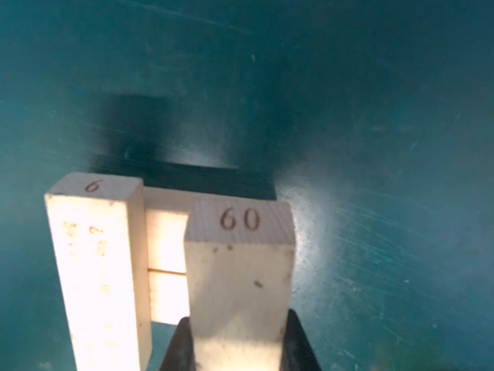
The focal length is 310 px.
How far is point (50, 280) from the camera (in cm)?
14.1
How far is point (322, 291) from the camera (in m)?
0.13
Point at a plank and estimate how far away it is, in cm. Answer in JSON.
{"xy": [239, 241], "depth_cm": 6.2}
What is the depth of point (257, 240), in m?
0.06
